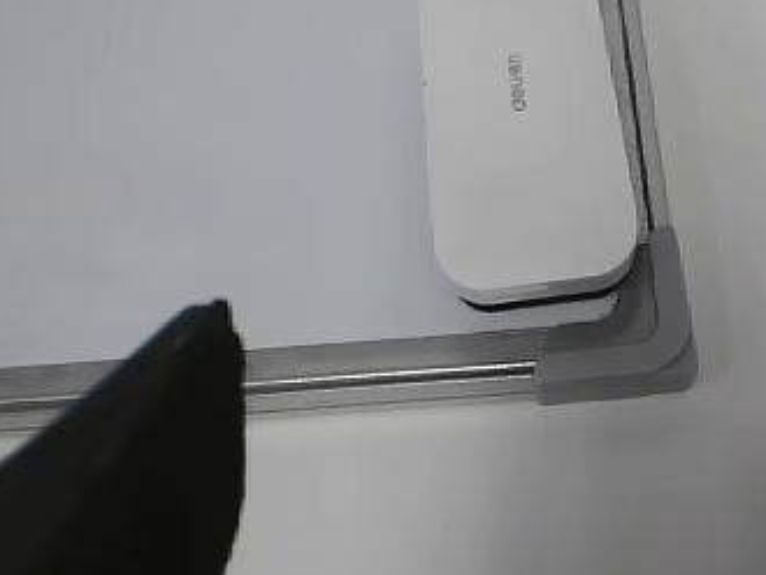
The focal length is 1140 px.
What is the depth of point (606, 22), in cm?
40.4
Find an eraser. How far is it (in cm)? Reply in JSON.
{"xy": [516, 124], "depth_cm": 35.0}
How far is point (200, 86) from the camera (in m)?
0.406
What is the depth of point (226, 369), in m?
0.111
